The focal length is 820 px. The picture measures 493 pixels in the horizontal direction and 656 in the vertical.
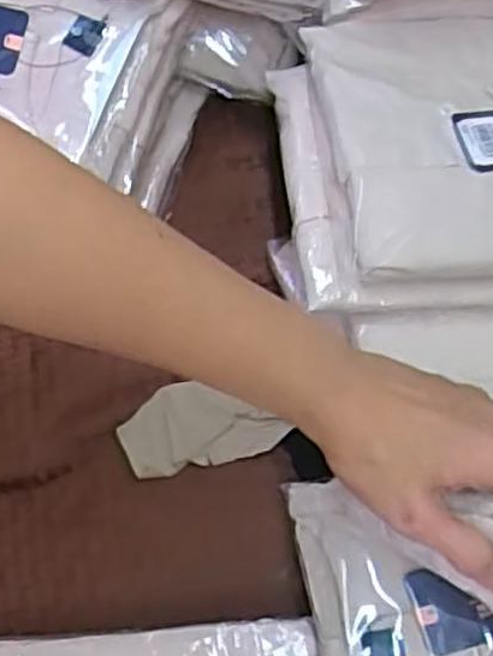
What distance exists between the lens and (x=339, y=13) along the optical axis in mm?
595

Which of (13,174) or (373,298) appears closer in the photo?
(13,174)

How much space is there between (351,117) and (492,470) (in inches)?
9.92

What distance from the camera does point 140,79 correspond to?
0.552 metres

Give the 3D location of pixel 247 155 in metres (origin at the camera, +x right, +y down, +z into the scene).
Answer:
(0.000, -0.150, 0.696)

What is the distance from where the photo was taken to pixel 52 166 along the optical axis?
0.307 m

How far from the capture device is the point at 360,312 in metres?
0.522

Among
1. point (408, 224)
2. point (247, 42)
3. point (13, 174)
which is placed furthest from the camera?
point (247, 42)

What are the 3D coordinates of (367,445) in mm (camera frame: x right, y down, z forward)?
(55, 52, 396)

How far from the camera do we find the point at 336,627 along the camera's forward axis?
524 mm

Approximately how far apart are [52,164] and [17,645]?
1.273 ft

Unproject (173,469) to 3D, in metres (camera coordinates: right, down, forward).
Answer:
(-0.058, 0.106, 0.644)

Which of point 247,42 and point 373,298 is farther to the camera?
point 247,42

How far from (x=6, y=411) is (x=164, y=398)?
0.124 m

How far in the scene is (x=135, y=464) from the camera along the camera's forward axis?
64.4cm

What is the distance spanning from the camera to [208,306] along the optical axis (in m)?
0.341

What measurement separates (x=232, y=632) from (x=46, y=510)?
17.2 cm

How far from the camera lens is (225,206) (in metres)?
0.711

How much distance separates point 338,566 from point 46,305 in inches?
11.66

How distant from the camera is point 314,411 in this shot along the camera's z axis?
15.21 inches

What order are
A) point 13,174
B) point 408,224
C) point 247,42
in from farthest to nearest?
point 247,42 → point 408,224 → point 13,174

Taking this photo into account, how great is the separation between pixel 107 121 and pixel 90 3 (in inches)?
3.36
